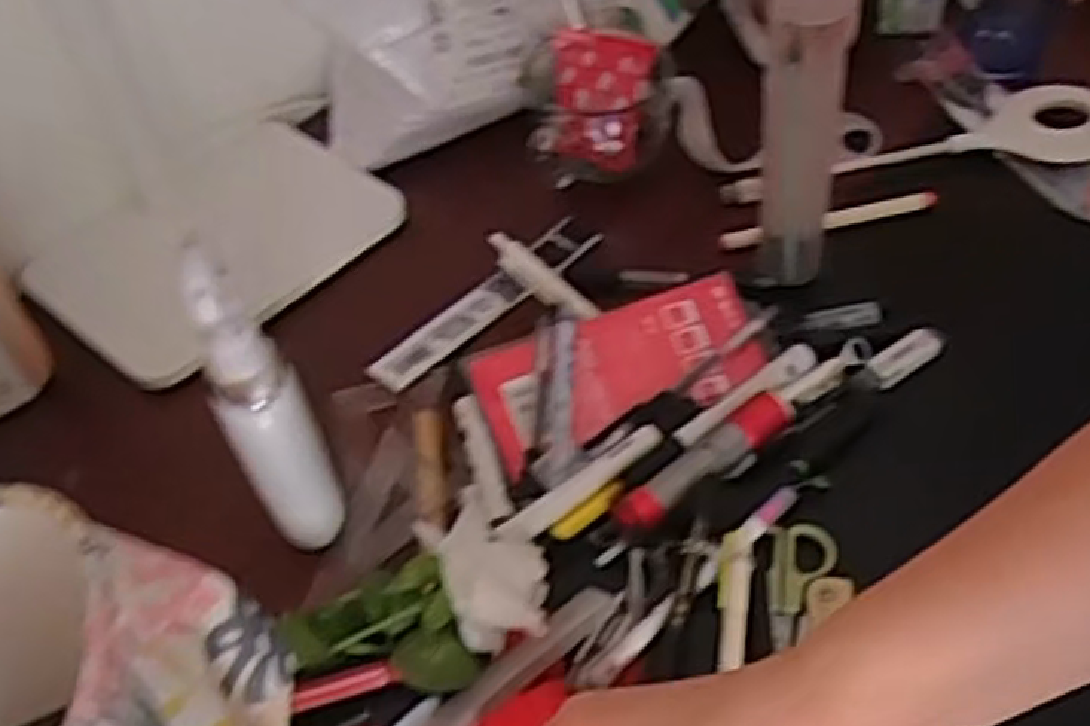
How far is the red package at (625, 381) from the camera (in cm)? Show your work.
Edges: (486, 423), (747, 312)
Physical span ≈ 16.4 cm
Apparent span = √((747 - 486)² + (423 - 312)²) = 284 px
Focal length ≈ 1130 px
Depth = focal length × physical span / apparent span = 1130 × 16.4 / 284 = 65.3 cm
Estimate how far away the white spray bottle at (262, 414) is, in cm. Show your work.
Edges: (187, 241), (324, 549)
Physical span ≈ 16.4 cm
Apparent span = √((324 - 187)² + (549 - 241)²) = 337 px
Depth = focal length × physical span / apparent span = 1130 × 16.4 / 337 = 55.0 cm
